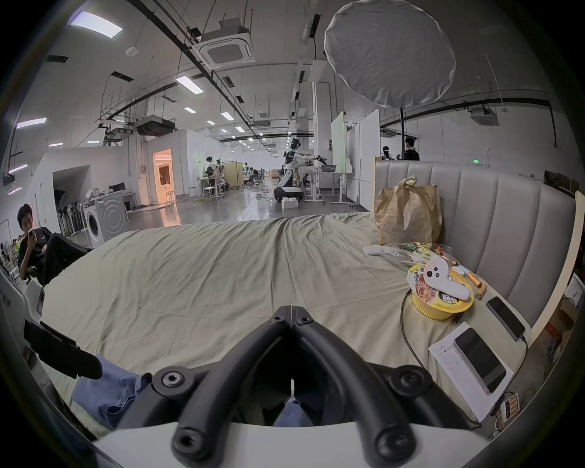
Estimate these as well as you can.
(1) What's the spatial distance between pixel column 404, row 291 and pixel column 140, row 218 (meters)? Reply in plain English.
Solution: About 6.15 metres, straight-line.
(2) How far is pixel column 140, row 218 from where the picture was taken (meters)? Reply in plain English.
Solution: Its depth is about 3.93 metres.
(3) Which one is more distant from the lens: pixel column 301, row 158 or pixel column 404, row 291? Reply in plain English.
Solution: That's pixel column 301, row 158.
